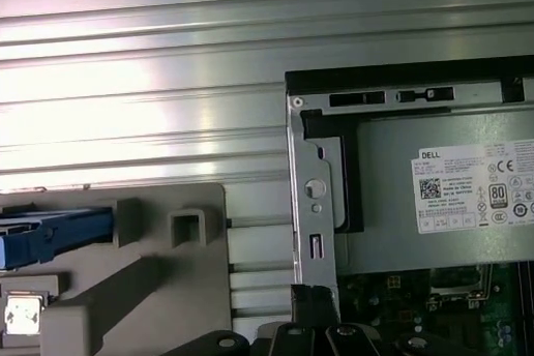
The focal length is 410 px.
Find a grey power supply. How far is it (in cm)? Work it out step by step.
Pixel: (469, 186)
Edge pixels: (447, 70), (459, 265)
Apparent size = √((459 − 447)² + (265 − 70)²) = 195 px
Actual size ≈ 9.7 cm
Distance from the camera = focal length × actual size / apparent size = 410 × 9.7 / 195 = 20.4 cm
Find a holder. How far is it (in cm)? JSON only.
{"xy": [108, 300], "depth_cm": 25.4}
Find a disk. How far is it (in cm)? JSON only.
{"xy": [46, 235], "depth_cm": 23.4}
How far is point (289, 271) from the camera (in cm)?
36.0
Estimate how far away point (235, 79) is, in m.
0.370
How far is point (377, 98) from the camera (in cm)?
19.8
